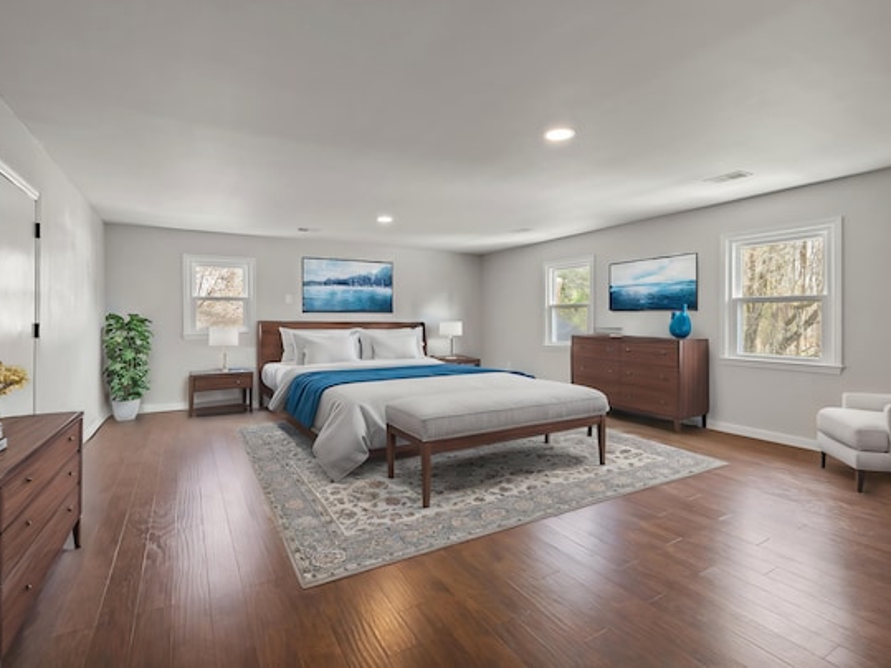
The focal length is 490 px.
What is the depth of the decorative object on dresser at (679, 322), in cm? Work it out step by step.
Opposite edges: (683, 304), (683, 339)
Actual span ≈ 36.2 cm
Span in pixels = 339 - 304 = 35 px
Depth = focal length · actual span / span in pixels = 490 · 36.2 / 35 = 506.8 cm
